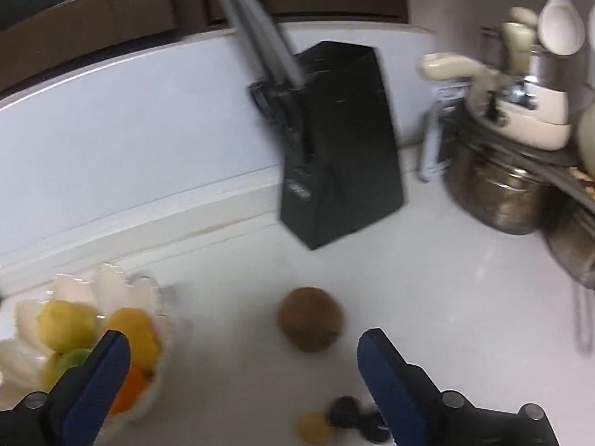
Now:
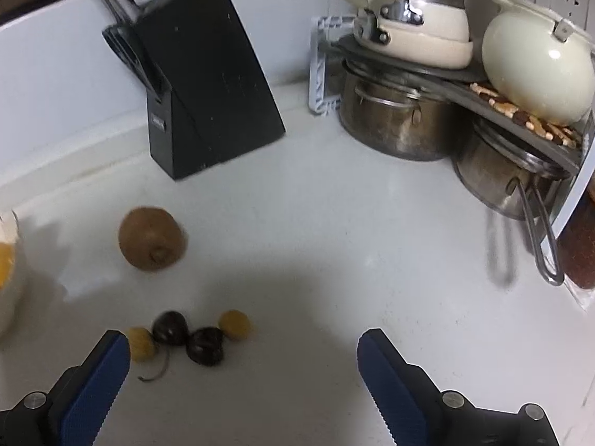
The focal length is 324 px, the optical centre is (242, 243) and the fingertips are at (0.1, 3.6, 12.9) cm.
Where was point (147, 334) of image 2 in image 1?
[323, 419]
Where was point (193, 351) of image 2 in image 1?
[369, 433]
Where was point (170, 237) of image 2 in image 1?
[336, 320]
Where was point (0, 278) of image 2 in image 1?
[146, 357]
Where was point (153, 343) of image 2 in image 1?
[330, 427]
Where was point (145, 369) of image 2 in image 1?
out of view
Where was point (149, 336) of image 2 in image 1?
[324, 421]
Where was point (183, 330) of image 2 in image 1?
[357, 414]
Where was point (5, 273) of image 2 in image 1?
[151, 350]
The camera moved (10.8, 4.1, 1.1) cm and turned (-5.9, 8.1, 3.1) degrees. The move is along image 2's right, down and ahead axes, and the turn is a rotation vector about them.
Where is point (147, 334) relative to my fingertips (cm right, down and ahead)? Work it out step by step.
In image 1: (323, 419)
Lens distortion: too large to triangulate
Depth by eye ≈ 22.3 cm
Right of the camera ≈ -6.9 cm
Down from the camera ≈ 6.7 cm
From the fingertips = (right, down, depth) - fingertips = (-6.9, 6.7, 22.3) - (0.1, 3.6, 12.9) = (-7.0, 3.1, 9.4) cm
If I closed now, would that point be between the fingertips? no
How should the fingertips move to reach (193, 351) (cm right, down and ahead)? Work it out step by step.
In image 1: (369, 433)
Lens distortion: too large to triangulate
Depth by eye ≈ 21.6 cm
Right of the camera ≈ -3.5 cm
Down from the camera ≈ 7.6 cm
From the fingertips = (right, down, depth) - fingertips = (-3.5, 7.6, 21.6) - (0.1, 3.6, 12.9) = (-3.6, 4.0, 8.7) cm
If I closed now, would that point be between the fingertips? no
